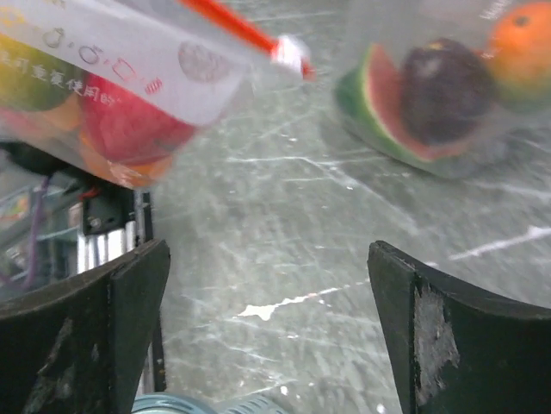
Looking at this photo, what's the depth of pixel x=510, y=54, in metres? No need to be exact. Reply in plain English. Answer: Pixel x=510, y=54 appears at a camera distance of 0.25 metres.
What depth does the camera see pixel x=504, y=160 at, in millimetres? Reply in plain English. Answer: The camera sees pixel x=504, y=160 at a depth of 354 millimetres.
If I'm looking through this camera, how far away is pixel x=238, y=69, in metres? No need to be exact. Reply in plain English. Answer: Pixel x=238, y=69 is at a depth of 0.17 metres.
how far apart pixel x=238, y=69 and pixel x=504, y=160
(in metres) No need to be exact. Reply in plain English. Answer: Pixel x=238, y=69 and pixel x=504, y=160 are 0.32 metres apart.
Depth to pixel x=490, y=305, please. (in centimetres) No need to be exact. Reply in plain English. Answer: Measured from the camera, pixel x=490, y=305 is 7 centimetres away.
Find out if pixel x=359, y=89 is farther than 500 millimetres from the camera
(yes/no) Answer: no
